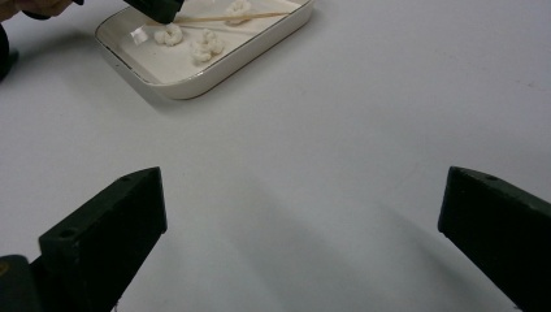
What depth does the camera see the tray near 260,50 at? Reply in plain English. Answer: The depth is 19.8cm.
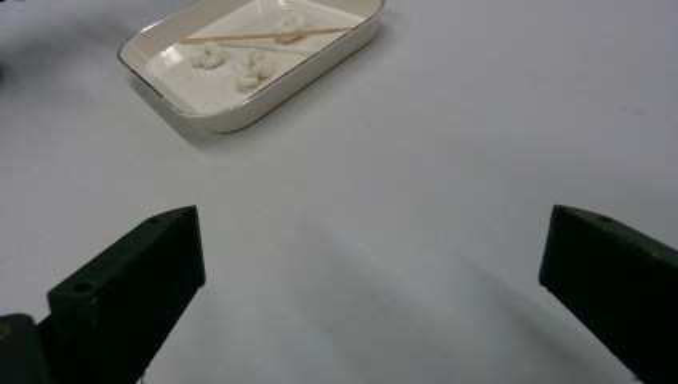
What depth does the camera see the tray near 242,120 at? Reply in plain English. Answer: The depth is 18.5cm.
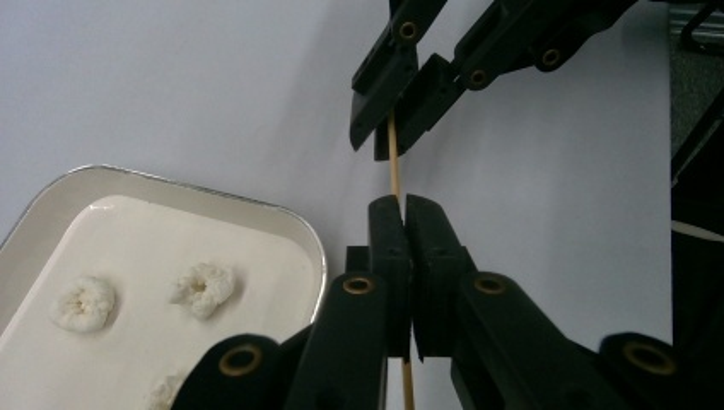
What depth does the camera see the surface at 26,270 at? Reply in plain English. Answer: The depth is 17.2cm.
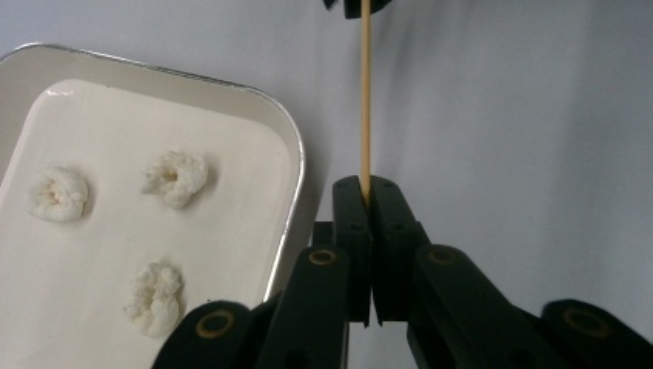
What depth does the camera see the tray floor near 176,180 at? Reply in plain English. Answer: The depth is 13.2cm.
